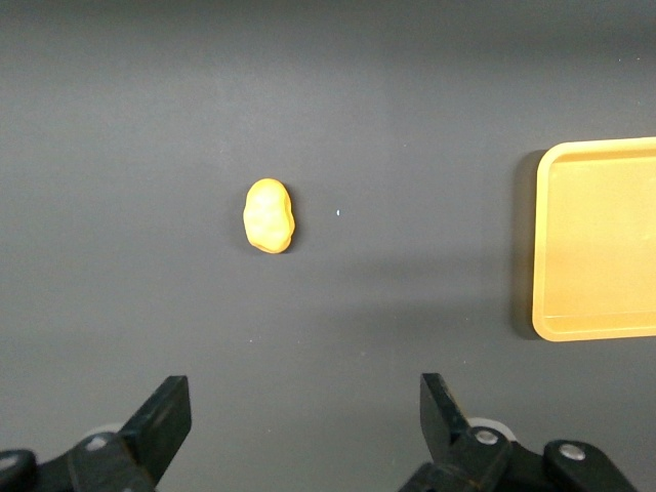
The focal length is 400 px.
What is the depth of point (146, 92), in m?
0.503
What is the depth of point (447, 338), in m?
0.567
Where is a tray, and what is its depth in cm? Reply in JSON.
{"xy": [596, 207], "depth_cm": 52.7}
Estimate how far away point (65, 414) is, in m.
0.587
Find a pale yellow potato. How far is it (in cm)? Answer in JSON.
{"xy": [270, 224], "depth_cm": 48.9}
